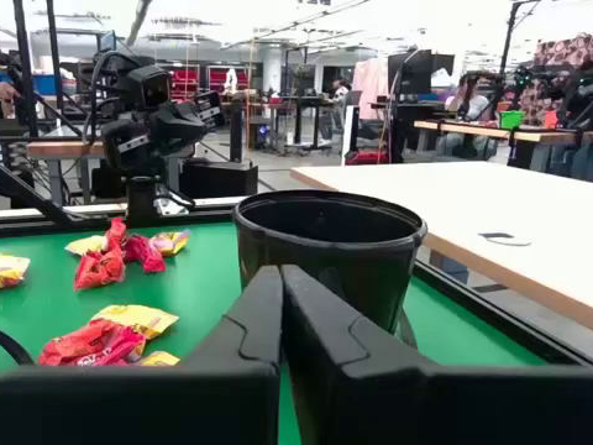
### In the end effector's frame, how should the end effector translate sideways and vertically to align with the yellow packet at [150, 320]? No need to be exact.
10 cm to the left; 19 cm down.

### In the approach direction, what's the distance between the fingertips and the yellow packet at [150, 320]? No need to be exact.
26 cm.

